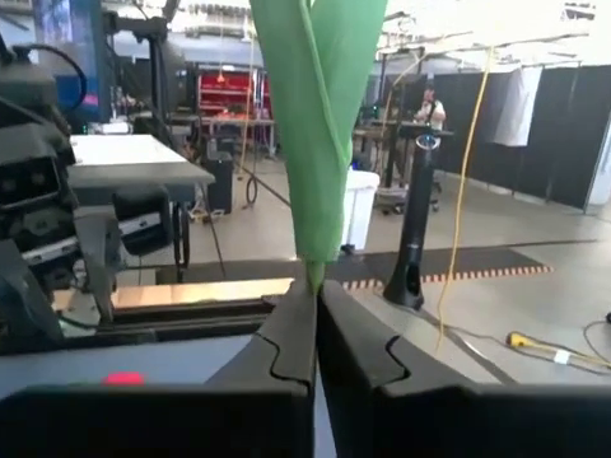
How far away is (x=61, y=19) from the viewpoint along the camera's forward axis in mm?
875

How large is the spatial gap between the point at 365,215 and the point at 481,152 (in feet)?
9.91

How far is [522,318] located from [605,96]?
3390mm

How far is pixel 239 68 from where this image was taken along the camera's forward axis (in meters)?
5.06

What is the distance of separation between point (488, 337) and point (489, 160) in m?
3.85

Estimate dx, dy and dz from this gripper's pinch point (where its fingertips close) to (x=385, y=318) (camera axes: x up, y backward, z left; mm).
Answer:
(-534, -2474, -483)

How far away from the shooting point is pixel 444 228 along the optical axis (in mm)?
4305

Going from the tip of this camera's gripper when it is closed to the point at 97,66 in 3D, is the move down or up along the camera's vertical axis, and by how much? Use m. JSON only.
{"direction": "up", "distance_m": 0.340}

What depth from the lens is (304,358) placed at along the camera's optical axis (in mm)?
67

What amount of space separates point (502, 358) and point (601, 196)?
3.86m

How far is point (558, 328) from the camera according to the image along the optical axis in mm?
2665

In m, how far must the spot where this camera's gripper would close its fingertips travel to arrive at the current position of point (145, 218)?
0.26

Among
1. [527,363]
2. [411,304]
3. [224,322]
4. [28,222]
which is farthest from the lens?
[411,304]

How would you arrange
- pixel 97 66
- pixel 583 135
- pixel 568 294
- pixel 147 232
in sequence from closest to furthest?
pixel 147 232 → pixel 97 66 → pixel 568 294 → pixel 583 135

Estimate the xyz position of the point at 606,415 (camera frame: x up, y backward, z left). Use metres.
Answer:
(-0.016, -0.036, -0.025)

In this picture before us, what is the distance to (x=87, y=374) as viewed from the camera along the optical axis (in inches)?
18.94

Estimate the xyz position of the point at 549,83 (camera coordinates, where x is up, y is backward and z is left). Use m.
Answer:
(1.725, -5.075, -2.873)

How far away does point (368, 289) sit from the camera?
2947mm

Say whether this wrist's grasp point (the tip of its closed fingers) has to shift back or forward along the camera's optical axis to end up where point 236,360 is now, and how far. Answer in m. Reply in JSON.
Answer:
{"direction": "back", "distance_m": 0.044}

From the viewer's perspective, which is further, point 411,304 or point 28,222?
point 411,304

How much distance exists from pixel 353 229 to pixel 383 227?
0.96 m

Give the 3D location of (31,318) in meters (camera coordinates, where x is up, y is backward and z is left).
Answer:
(-0.064, -0.276, 0.194)

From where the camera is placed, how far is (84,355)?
0.52m

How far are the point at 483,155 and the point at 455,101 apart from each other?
97.7 cm

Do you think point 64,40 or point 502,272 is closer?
point 64,40

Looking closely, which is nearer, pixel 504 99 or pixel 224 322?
pixel 224 322

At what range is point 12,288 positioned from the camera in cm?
26.4
